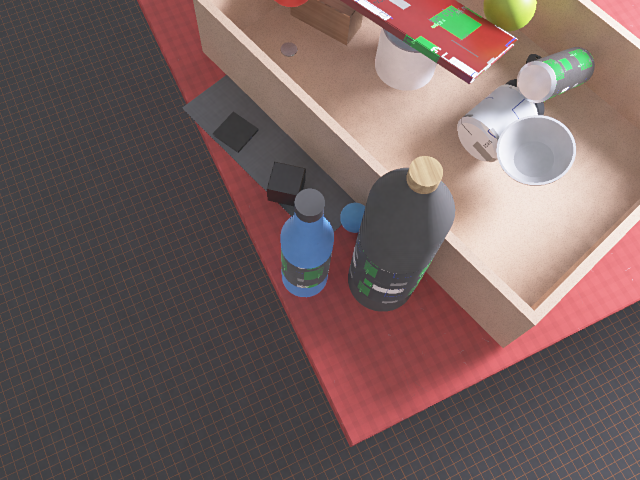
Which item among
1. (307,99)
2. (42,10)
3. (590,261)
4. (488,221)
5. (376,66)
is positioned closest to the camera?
(590,261)

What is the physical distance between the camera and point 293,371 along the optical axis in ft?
4.935

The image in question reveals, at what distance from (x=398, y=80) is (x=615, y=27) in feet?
0.966

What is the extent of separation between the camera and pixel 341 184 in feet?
3.018

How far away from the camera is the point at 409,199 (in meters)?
0.616

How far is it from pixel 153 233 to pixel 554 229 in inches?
39.14

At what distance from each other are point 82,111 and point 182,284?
53.9cm

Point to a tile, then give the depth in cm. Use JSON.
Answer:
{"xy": [235, 132], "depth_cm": 94.6}

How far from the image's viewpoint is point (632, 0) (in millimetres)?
1070

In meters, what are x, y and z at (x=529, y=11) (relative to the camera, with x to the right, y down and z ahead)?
(0.281, -0.306, 0.904)

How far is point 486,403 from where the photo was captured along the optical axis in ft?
4.911

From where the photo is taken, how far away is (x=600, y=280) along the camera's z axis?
0.897m

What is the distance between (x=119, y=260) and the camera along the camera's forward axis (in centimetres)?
158.0

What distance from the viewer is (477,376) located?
0.844 metres

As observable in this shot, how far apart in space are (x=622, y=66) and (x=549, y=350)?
0.797 metres

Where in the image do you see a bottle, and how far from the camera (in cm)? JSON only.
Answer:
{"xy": [306, 246], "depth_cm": 72.3}

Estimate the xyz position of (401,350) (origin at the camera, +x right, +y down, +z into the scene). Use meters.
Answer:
(0.103, 0.139, 0.852)

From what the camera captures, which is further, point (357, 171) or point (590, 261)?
point (357, 171)

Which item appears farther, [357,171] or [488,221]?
[488,221]
